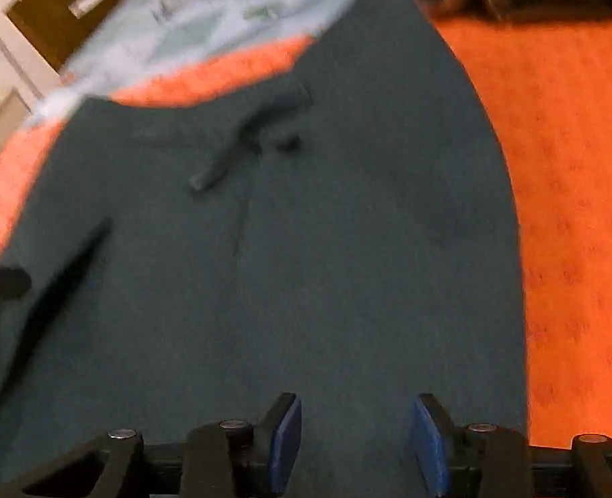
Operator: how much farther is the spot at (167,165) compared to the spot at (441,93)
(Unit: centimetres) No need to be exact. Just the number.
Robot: 10
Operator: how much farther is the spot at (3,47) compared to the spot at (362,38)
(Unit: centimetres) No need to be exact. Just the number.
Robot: 196
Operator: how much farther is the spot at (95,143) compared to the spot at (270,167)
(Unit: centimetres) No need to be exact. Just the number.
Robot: 8
